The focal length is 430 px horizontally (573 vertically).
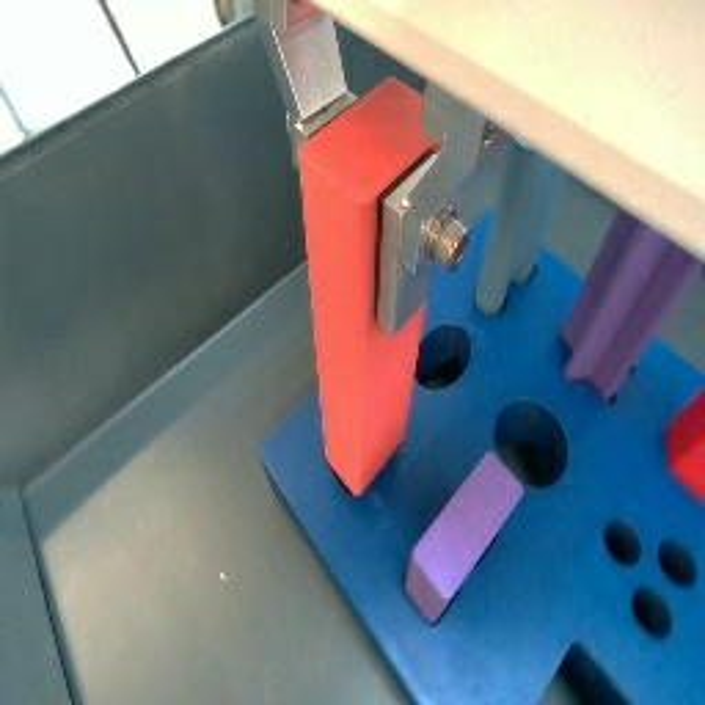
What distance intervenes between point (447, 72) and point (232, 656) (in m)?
0.267

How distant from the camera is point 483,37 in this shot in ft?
0.235

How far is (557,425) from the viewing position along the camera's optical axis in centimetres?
26.1

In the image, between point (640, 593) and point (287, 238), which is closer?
point (640, 593)

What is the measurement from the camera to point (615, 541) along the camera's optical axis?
24.1 cm

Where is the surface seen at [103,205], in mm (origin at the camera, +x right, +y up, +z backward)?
(-155, 71, -273)

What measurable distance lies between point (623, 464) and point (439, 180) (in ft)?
0.692

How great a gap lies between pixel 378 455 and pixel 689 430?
17.0 cm

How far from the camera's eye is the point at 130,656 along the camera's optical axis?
10.24 inches

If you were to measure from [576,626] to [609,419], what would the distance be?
0.096 meters

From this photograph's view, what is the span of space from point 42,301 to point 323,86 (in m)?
0.238

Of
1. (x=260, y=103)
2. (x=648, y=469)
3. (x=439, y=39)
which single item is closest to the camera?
(x=439, y=39)

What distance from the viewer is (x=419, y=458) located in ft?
0.831

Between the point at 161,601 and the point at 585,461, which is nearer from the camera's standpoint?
the point at 585,461

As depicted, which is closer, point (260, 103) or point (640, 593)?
point (640, 593)

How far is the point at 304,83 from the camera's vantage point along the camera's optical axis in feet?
0.410

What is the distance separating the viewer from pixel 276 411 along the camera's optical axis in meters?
0.327

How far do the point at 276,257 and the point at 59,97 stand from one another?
18.1cm

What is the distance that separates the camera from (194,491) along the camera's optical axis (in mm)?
303

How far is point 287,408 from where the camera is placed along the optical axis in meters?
0.327

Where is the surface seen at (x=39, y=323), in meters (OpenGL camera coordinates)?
(-0.198, 0.014, -0.276)

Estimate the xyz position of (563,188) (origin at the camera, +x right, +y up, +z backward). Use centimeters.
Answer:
(21.3, 12.0, -41.6)

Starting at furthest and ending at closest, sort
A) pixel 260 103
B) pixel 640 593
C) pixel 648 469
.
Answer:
1. pixel 260 103
2. pixel 648 469
3. pixel 640 593
